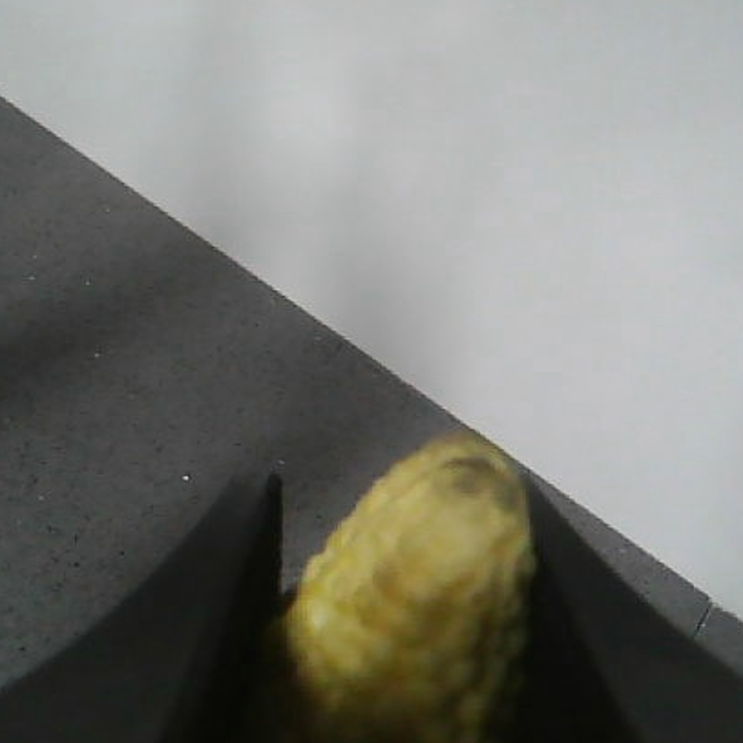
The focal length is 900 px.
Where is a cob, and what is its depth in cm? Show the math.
Position in the image: (389, 680)
Edge pixels: (295, 598), (527, 627)
Apparent size = sqrt((527 - 295)**2 + (627 - 598)**2) = 234 px
True size ~ 2.3 cm
Depth = focal length * true size / apparent size = 900 * 2.3 / 234 = 8.8 cm
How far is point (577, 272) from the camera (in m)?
0.570
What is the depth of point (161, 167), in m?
0.778
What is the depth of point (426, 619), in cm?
8.7
